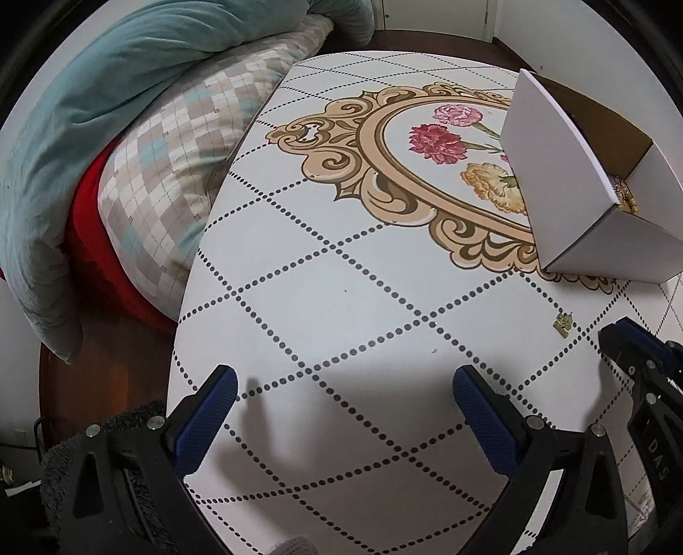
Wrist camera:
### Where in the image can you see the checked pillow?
(179, 162)

